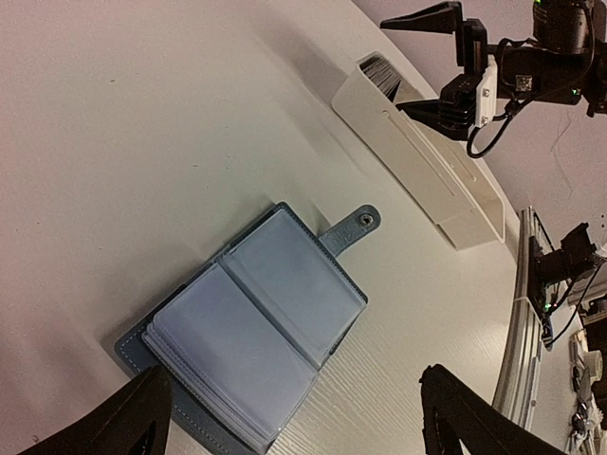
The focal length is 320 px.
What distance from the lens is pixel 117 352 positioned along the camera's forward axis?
0.143m

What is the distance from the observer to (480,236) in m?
0.343

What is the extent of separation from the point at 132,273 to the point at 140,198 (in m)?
0.049

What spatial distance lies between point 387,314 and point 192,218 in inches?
7.10

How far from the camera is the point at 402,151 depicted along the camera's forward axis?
12.98 inches

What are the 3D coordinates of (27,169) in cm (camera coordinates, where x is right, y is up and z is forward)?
(-16.6, 3.3, 15.2)

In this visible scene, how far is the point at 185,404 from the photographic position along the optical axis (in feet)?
0.474

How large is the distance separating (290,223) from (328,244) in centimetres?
4.0

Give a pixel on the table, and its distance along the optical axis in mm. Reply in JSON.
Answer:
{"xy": [114, 142], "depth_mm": 193}

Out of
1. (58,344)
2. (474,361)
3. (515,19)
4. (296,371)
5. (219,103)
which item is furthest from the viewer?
(515,19)

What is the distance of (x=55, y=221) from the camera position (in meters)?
0.154

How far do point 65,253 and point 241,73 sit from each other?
0.228 metres

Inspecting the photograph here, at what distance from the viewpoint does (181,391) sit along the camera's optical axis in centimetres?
14.5

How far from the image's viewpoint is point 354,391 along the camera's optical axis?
217mm

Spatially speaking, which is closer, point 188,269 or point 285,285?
point 188,269

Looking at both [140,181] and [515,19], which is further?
[515,19]

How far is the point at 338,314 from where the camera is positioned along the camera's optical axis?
22.6 cm

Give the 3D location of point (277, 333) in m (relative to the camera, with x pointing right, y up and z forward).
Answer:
(-0.011, -0.069, 0.194)

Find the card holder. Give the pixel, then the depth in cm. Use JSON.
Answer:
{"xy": [251, 322], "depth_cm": 18.5}
